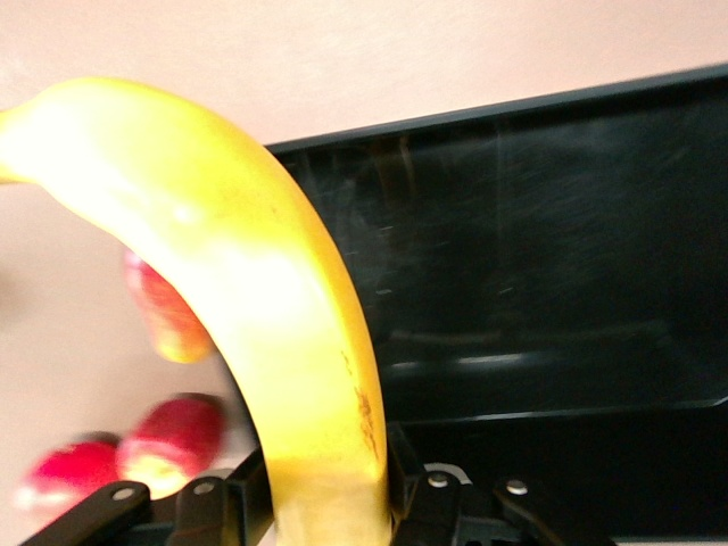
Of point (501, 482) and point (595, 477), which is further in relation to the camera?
point (595, 477)

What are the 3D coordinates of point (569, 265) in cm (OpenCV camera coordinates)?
(13.1, -0.8, 28.6)

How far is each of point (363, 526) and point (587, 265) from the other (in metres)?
0.231

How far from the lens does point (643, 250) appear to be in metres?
0.276

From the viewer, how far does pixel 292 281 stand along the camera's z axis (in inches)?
3.66

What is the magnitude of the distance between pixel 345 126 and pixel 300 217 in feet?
0.636

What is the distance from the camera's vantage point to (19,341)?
366 millimetres

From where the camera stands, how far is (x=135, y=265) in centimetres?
26.7

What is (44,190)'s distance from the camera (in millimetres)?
311

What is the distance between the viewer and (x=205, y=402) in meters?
0.360

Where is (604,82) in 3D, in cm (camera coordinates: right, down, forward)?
(13.3, -11.0, 24.5)

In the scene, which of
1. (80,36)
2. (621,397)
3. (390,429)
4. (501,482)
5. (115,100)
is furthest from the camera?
(621,397)

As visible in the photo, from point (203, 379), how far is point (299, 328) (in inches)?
11.74

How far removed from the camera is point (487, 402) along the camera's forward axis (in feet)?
1.094

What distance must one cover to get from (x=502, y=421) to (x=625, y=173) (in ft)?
0.633

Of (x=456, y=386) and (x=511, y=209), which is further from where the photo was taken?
(x=456, y=386)

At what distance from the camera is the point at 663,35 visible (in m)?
0.234

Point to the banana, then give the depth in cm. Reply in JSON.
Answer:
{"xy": [263, 319], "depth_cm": 9.4}

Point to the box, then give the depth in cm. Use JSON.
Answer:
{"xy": [546, 263], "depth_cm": 28.7}
